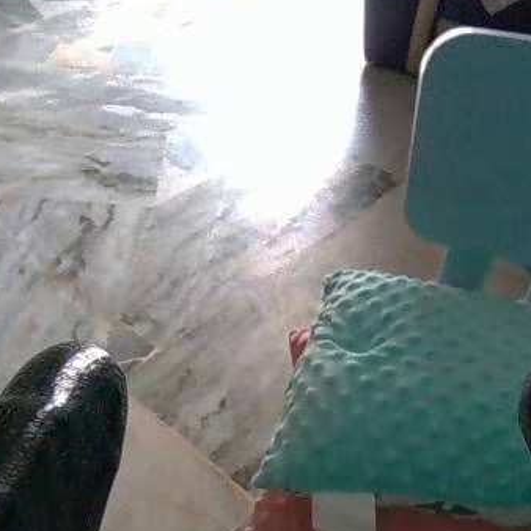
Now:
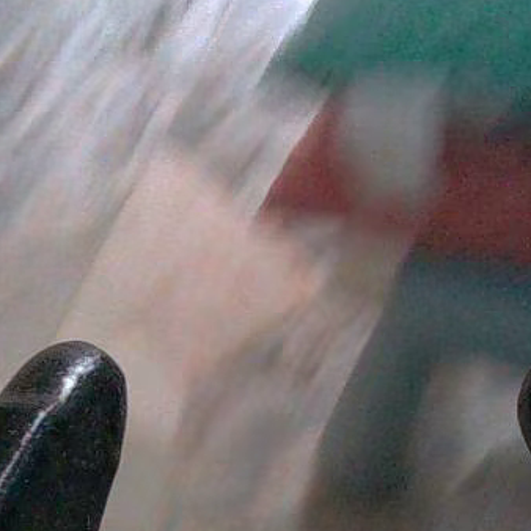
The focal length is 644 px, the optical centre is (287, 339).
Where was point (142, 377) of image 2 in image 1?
out of view
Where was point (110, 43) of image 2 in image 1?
[39, 271]
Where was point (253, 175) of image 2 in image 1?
[184, 403]
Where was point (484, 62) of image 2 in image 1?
[402, 492]
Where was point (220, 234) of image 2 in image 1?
[162, 465]
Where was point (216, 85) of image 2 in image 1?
[140, 313]
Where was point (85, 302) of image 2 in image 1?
out of view
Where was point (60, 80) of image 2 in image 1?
out of view
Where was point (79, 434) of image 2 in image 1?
on the gripper
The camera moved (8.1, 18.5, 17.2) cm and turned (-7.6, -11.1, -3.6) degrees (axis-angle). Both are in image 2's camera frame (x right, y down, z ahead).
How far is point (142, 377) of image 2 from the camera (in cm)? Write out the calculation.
Same point in image 1: out of view, so can't triangulate
Depth by eye ~ 70.3 cm
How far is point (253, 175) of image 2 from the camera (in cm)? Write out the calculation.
Same point in image 1: (184, 403)
Lens distortion: small
Without the rotation = (184, 403) rotated by (7.6, 11.1, 3.6) degrees = (309, 314)
Parallax in y = 314 - 175 = 139 px
Pixels from centre = 314 - 339 = -25 px
Depth = (focal length * move down - pixels from centre * move ahead) / parallax = (644 * 18.5 - (-25) * 17.2) / 139 = (11914 - (-430)) / 139 = 12344 / 139 = 88.8 cm
